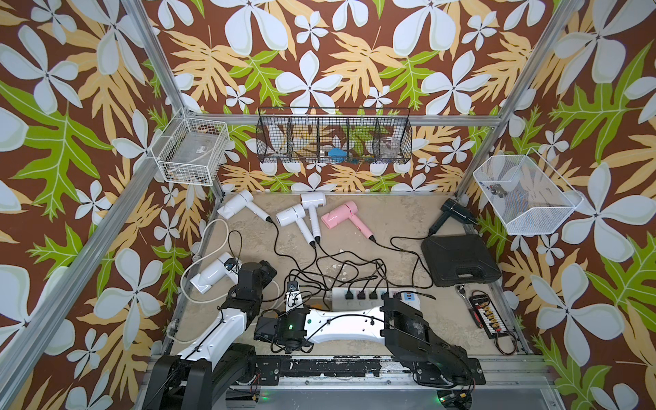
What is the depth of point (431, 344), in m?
0.538
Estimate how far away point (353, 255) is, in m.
1.010
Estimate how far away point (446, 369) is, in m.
0.611
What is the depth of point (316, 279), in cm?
94.7
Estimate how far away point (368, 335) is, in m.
0.493
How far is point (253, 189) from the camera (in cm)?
126.4
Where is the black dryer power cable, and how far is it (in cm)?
(427, 236), 107.2 cm
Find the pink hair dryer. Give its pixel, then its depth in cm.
(347, 210), 109.3 cm
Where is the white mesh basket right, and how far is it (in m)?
(530, 197), 0.829 m
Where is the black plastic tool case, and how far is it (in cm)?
(454, 260), 93.2 cm
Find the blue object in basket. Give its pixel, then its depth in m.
(338, 155), 0.957 m
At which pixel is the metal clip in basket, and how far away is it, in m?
(498, 189), 0.870 m
